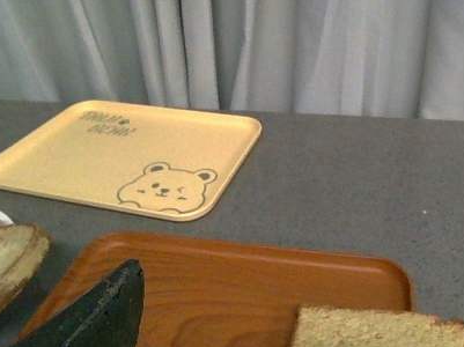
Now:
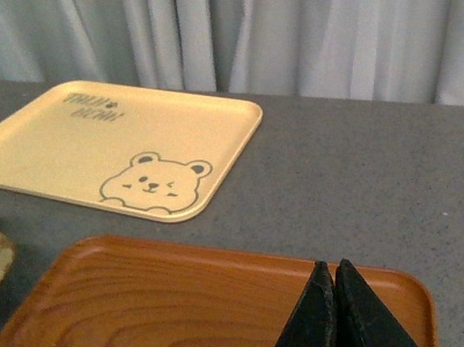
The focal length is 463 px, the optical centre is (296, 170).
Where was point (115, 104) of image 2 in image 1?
[127, 121]
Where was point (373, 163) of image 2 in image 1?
[361, 170]
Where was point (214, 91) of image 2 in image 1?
[217, 109]
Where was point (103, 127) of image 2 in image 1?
[117, 141]
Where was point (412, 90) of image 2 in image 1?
[397, 106]
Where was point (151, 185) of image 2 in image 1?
[162, 190]
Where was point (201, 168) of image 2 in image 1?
[207, 175]
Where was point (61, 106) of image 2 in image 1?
[78, 123]
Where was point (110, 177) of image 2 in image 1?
[126, 184]
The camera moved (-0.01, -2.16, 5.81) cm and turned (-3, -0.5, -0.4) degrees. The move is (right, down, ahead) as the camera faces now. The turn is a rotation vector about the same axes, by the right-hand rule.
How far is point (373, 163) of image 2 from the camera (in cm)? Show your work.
Same point in image 1: (361, 170)
Lens distortion: small
Without the rotation = (361, 170) rotated by (3, 0.5, 0.4) degrees = (365, 146)
Parallax in y = 146 − 163 = -17 px
Pixels from centre = 146 − 170 = -24 px
Depth = (focal length × move down − pixels from centre × move ahead) ÷ parallax = (463 × (-2.16) − (-24) × 5.81) ÷ (-17) = (-1000.08 − (-139.44)) ÷ (-17) = -860.64 ÷ (-17) = 50.6 cm
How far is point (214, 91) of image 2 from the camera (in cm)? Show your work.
Same point in image 1: (217, 109)
Lens distortion: small
Without the rotation = (217, 109) rotated by (3, 0.5, 0.4) degrees = (221, 84)
Parallax in x = 221 − 214 = 7 px, too small to triangulate
Depth by eye ≈ 65.7 cm
